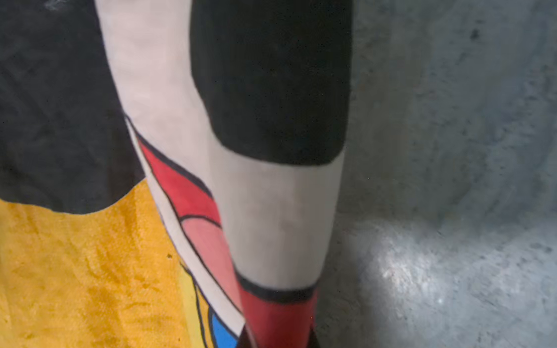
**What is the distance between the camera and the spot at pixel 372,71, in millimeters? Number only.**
109

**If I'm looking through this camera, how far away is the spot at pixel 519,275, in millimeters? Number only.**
114

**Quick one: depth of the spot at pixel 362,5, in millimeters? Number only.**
104

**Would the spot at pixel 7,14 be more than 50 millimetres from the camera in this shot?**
yes

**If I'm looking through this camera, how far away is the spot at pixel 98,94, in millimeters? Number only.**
127

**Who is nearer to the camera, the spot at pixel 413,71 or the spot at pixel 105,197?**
spot at pixel 413,71

